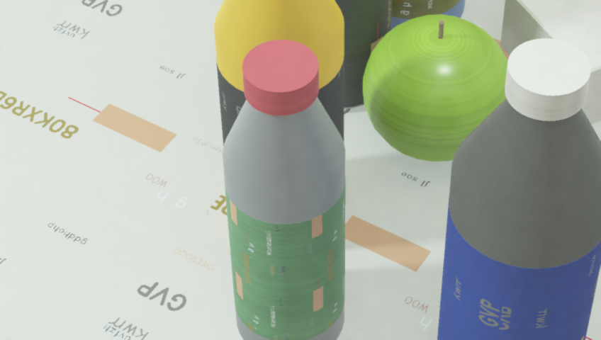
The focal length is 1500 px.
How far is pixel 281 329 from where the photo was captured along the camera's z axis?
2.211 ft

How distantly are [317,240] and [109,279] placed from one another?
0.454ft

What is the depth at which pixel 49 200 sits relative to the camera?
0.762 meters

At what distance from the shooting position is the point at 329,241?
64.0cm

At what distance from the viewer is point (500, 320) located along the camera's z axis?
608 millimetres

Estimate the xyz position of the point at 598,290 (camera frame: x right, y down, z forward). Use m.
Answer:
(0.142, 0.057, 0.716)

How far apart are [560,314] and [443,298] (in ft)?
0.181

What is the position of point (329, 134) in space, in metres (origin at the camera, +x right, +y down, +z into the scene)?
(0.012, -0.014, 0.610)

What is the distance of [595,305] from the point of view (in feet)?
2.329

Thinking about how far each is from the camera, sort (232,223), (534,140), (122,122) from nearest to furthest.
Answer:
(534,140)
(232,223)
(122,122)

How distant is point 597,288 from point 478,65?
0.122m

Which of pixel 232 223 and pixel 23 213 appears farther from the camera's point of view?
pixel 23 213

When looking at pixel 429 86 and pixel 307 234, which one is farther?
pixel 429 86

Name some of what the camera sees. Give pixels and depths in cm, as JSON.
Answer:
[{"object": "bottle", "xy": [285, 200], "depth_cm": 60.9}]

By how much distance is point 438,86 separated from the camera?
2.376 feet

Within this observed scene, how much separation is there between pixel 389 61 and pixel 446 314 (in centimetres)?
15.3

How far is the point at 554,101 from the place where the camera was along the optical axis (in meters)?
0.537

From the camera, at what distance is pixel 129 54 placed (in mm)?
834
